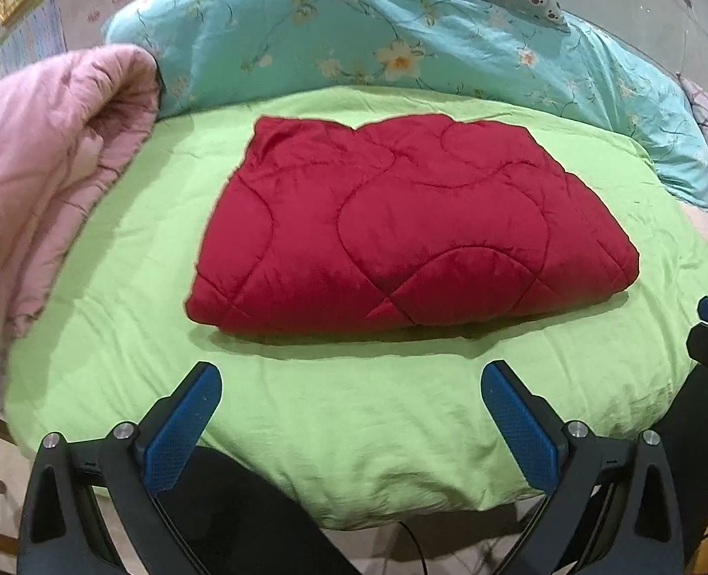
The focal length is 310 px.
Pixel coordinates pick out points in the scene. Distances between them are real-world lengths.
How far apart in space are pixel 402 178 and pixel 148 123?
0.641 m

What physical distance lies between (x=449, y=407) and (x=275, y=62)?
2.245 ft

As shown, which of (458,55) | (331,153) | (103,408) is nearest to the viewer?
(103,408)

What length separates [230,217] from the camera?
0.928ft

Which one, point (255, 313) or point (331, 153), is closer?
point (255, 313)

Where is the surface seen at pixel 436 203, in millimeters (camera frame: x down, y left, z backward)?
(-77, -76, -269)

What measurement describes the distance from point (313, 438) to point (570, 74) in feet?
3.162

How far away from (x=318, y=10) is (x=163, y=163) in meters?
0.441

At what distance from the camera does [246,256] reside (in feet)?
0.839

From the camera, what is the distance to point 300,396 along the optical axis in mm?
259

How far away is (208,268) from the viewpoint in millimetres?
256

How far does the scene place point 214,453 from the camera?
8.80 inches

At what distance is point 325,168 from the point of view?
1.041 ft

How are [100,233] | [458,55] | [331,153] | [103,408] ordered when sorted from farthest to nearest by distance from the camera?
[458,55] > [100,233] > [331,153] > [103,408]

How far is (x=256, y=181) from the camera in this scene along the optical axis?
1.026 ft

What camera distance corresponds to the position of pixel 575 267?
0.249 m

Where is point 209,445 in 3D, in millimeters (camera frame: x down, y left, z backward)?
(146, 131, -233)

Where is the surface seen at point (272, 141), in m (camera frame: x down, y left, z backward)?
(-0.193, 0.108, -0.365)

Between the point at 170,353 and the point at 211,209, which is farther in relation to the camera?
the point at 211,209

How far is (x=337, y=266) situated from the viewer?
0.248 meters

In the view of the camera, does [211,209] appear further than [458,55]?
No

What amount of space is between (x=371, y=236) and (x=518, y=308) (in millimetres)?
157

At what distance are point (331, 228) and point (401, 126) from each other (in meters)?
0.219
